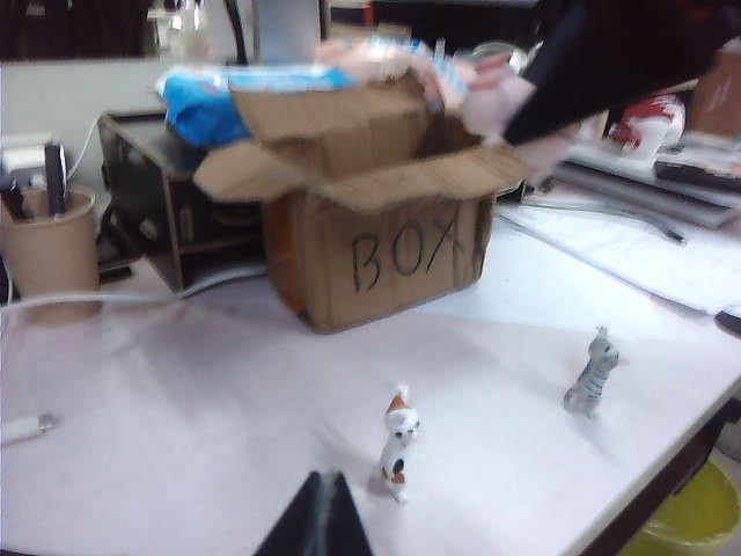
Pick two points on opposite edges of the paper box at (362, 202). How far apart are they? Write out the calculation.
Actual size ≈ 25.2 cm
Opposite edges: (243, 118), (472, 281)
Size in pixels = √((472 - 243)² + (281 - 118)²) = 281 px
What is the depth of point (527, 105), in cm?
23.8
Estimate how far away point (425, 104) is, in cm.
51.5
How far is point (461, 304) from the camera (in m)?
0.485
